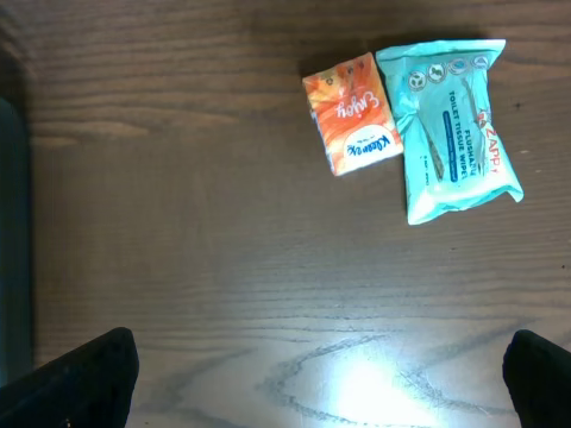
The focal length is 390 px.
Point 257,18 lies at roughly 30.8 centimetres from the camera.
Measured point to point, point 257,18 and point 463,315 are 28.4 centimetres apart.
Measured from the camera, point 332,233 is 30.3 centimetres away.
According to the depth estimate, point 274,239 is 31.0 centimetres from the camera.
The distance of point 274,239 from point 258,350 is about 9.0 centimetres.
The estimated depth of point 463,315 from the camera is 28.9 centimetres.
